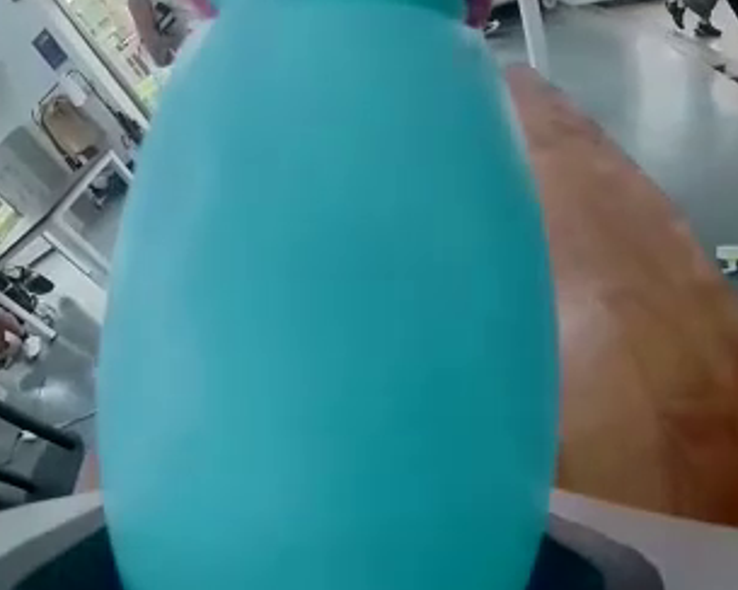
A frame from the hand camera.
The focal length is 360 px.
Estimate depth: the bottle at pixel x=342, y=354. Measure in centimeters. 5 cm.
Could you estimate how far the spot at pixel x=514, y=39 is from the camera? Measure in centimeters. 259 cm.
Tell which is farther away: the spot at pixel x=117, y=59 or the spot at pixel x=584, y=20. The spot at pixel x=117, y=59.
